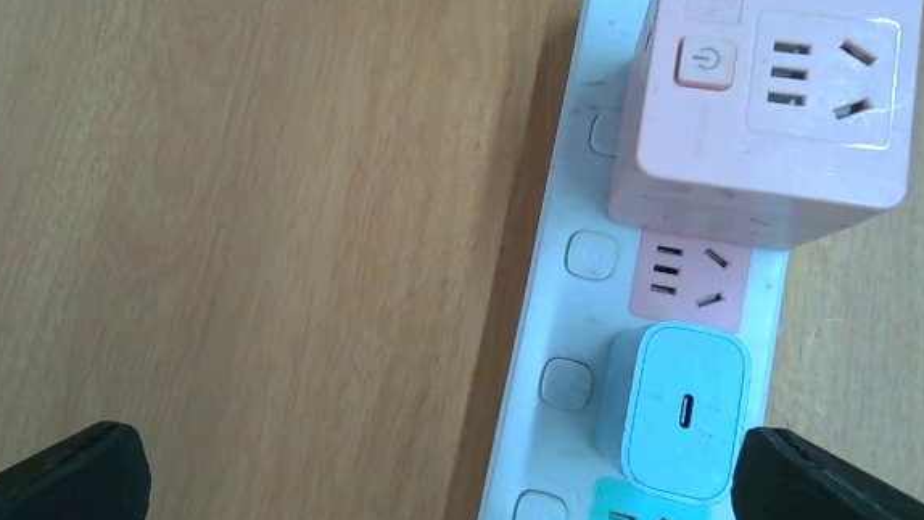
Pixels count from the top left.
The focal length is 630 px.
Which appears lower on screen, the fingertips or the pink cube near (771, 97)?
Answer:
The fingertips.
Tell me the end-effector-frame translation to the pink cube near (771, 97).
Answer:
Right by 77mm, up by 38mm, forward by 76mm.
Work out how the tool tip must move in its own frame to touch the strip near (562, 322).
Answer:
Right by 38mm, down by 41mm, forward by 100mm.
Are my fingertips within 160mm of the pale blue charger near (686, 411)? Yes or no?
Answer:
Yes.
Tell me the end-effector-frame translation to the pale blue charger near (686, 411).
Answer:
Right by 60mm, down by 33mm, forward by 49mm.
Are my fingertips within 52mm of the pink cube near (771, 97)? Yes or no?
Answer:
No.
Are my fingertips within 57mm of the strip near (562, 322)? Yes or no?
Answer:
No.
